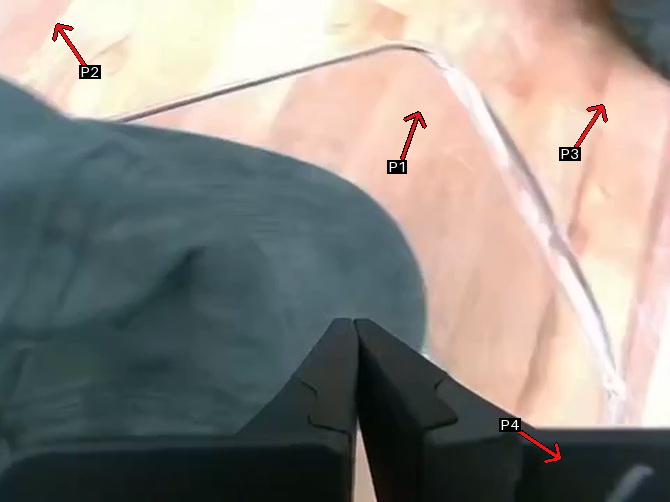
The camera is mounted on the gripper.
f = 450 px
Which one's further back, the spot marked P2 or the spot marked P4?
spot marked P2
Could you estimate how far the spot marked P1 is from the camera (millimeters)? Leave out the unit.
283
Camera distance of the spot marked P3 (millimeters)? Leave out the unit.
309
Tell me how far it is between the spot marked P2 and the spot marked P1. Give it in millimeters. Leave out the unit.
222
